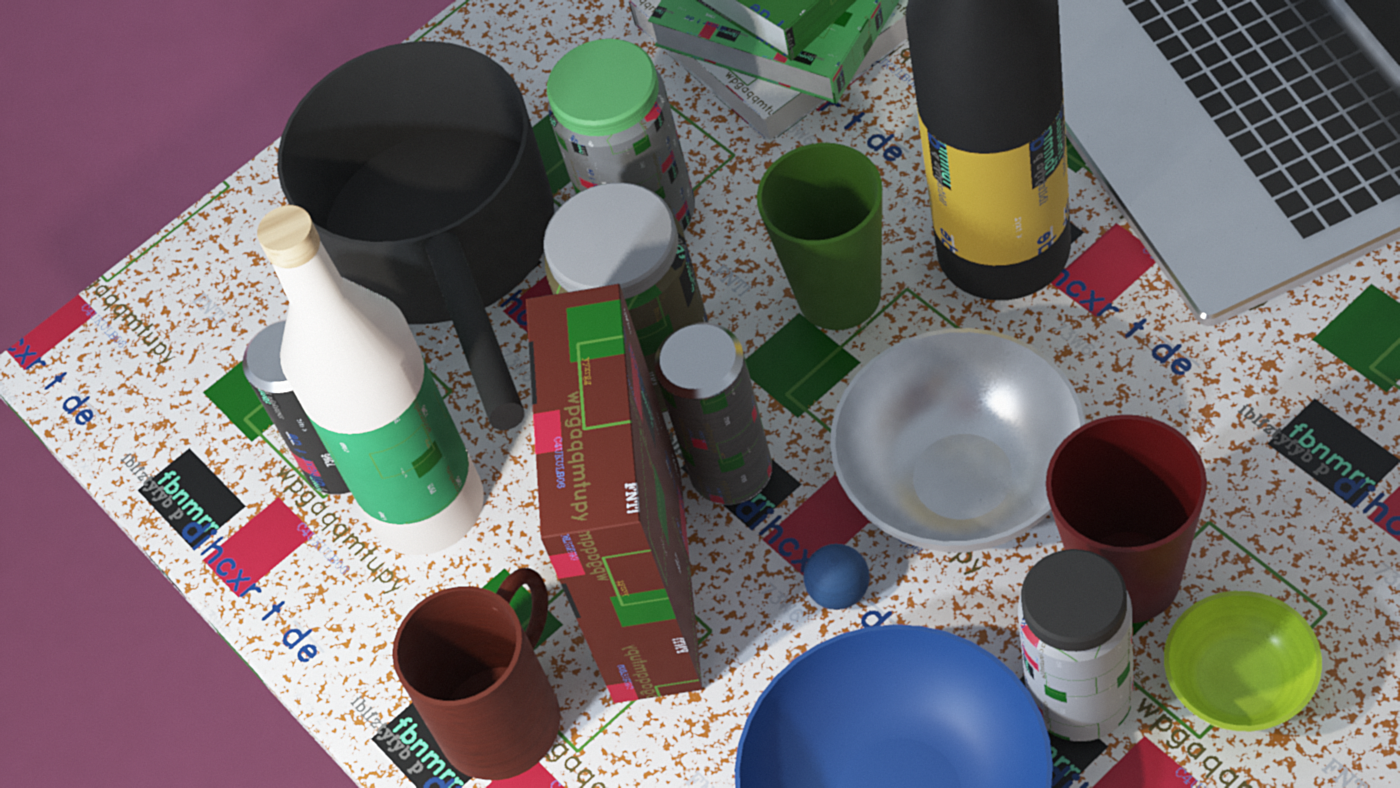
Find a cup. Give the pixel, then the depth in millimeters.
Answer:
[824, 210], 1551 millimeters

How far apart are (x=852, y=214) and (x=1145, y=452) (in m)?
0.27

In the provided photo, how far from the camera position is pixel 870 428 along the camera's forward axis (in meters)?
1.49

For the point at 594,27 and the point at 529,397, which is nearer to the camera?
the point at 529,397

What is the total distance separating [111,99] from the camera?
2778mm

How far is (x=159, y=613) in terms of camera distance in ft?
7.86

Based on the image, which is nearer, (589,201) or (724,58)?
(589,201)

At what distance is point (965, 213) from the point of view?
148.7cm

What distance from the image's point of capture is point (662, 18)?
1.66 metres

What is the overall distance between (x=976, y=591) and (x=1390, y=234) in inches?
14.04

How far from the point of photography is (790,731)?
1398 millimetres

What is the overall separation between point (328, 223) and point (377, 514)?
0.28 m

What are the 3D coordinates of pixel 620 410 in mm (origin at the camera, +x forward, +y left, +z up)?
(1309, 43, -9)

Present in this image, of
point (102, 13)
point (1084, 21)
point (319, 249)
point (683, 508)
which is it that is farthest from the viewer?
point (102, 13)

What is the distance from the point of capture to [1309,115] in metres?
1.58

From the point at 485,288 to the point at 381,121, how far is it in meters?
0.16

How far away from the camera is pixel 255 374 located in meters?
1.46

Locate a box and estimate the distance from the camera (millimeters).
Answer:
[611, 494], 1282 millimeters

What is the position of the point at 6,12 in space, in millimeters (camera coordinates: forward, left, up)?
(2880, 829, 456)
